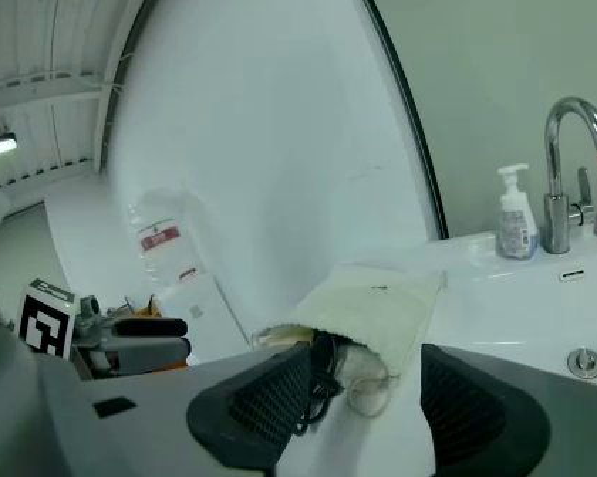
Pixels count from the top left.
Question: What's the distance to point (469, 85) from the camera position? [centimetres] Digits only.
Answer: 35.2

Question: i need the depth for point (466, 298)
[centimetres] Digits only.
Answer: 28.5

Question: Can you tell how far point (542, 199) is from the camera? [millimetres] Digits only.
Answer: 305

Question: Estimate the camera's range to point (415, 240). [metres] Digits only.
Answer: 0.430

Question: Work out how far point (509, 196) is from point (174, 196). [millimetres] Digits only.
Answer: 1357

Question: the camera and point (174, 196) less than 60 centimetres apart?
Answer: no

